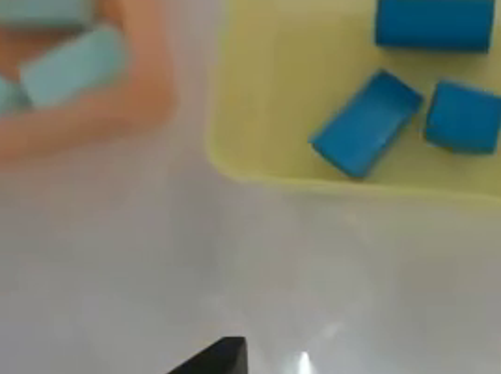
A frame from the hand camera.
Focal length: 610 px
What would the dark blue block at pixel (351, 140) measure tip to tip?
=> 6.0 cm
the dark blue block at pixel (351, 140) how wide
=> 3.2 cm
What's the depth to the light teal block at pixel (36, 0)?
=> 36.3 cm
